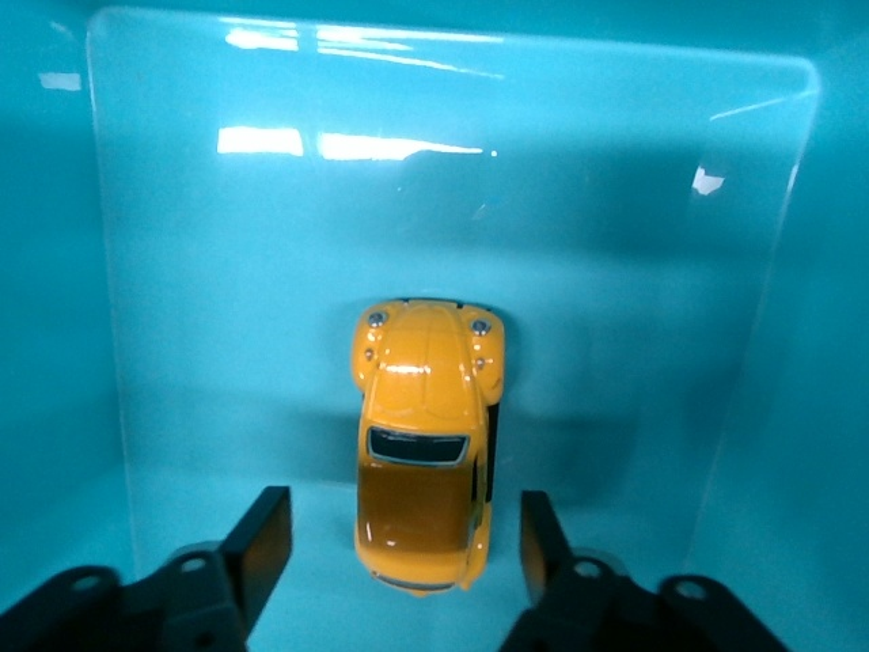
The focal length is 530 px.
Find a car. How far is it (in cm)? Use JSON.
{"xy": [427, 359], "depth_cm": 15.7}
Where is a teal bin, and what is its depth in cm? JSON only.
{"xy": [629, 177], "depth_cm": 15.9}
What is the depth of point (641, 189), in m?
0.16
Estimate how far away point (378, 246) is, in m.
0.17
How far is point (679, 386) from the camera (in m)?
0.18
